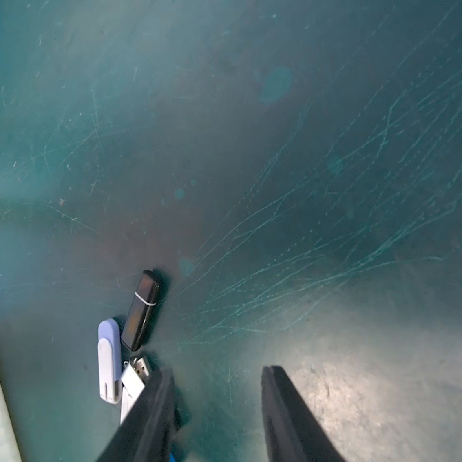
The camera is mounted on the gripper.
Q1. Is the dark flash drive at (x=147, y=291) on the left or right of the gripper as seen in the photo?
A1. left

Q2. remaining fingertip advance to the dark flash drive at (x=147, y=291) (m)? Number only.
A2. 0.094

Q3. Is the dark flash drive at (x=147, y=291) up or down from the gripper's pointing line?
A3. down

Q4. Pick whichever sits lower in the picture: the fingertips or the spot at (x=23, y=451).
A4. the spot at (x=23, y=451)

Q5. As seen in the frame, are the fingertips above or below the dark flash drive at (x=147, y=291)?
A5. below

